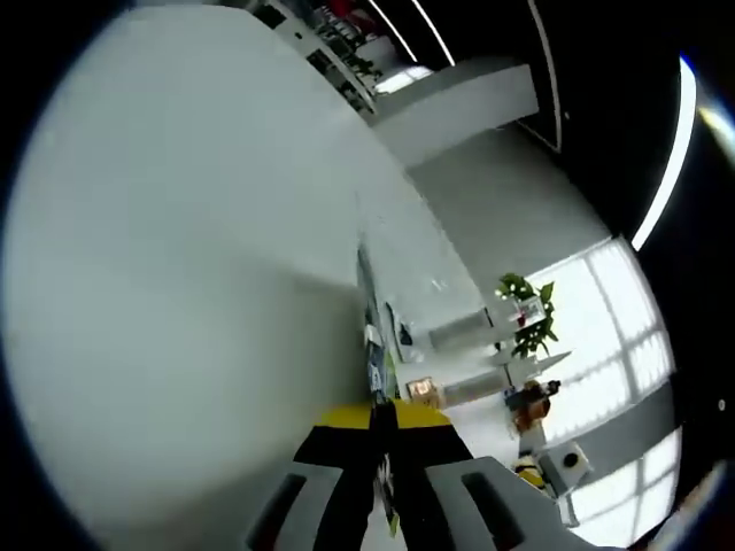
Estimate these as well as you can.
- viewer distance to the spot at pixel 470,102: 2.031 m
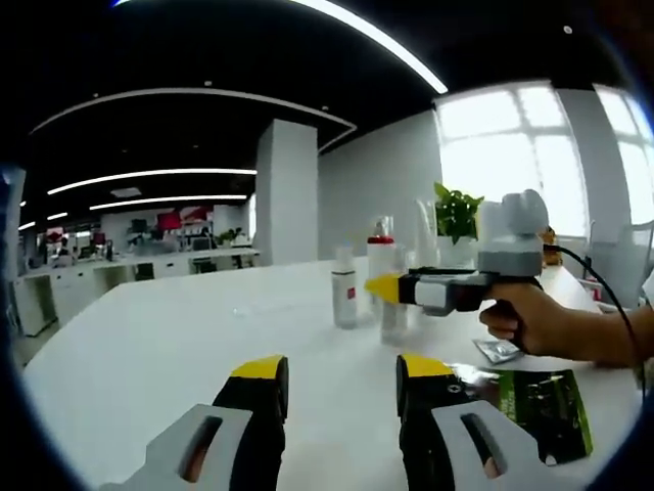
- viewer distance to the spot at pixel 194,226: 4.160 m
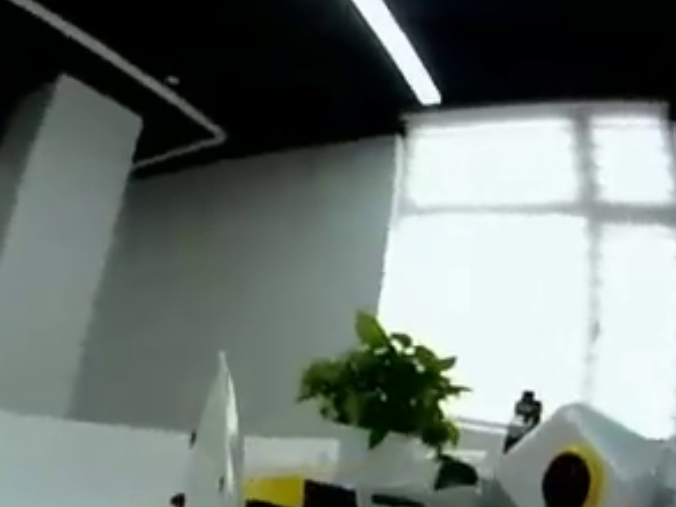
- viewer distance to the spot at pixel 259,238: 3.234 m
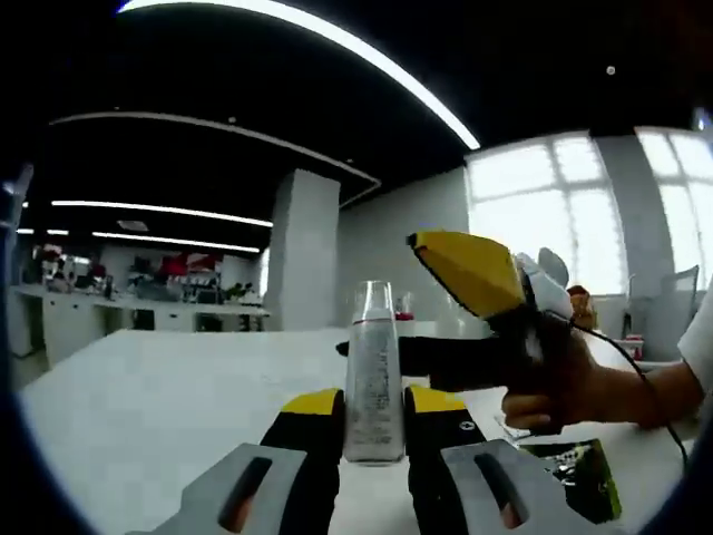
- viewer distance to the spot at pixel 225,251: 4.579 m
